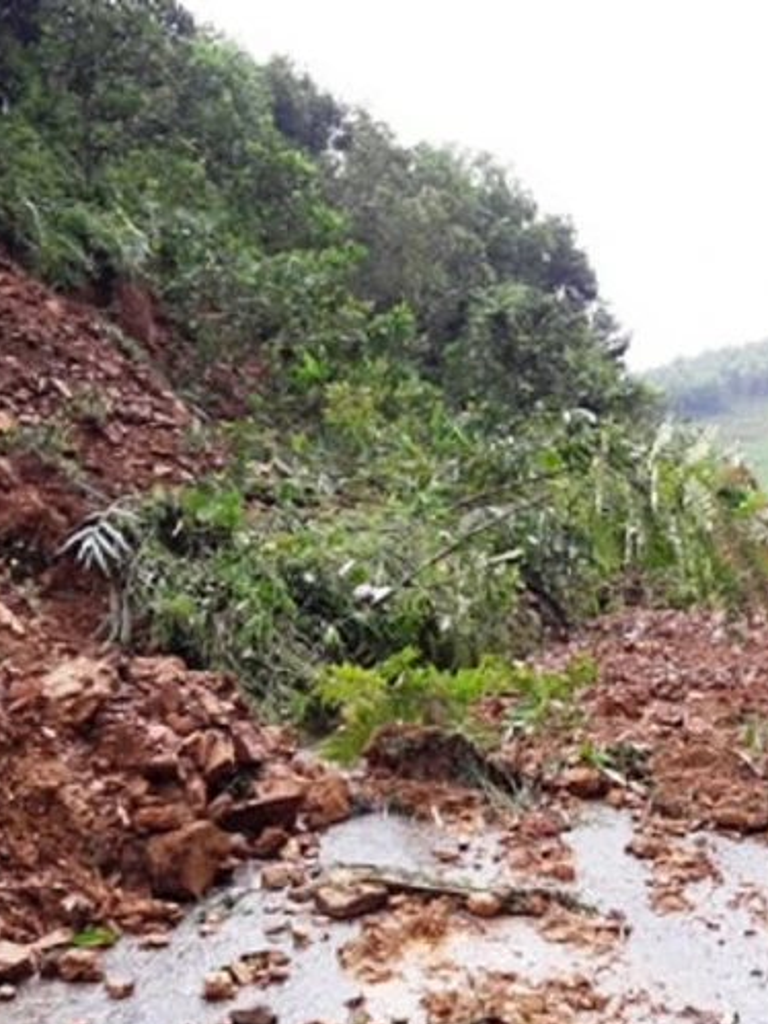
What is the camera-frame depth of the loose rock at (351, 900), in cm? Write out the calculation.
Edge pixels: (312, 899), (390, 895)
Real size parallel to the image plane ≈ 22.6 cm
Apparent size = √((390 − 312)² + (899 − 895)²) = 78 px
Focal length ≈ 1270 px
Distance from the camera = focal length × real size / apparent size = 1270 × 22.6 / 78 = 368.0 cm
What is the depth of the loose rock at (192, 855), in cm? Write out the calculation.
Edge pixels: (144, 850), (230, 850)
Real size parallel to the image plane ≈ 26.1 cm
Apparent size = 230 − 144 = 86 px
Distance from the camera = focal length × real size / apparent size = 1270 × 26.1 / 86 = 385.4 cm
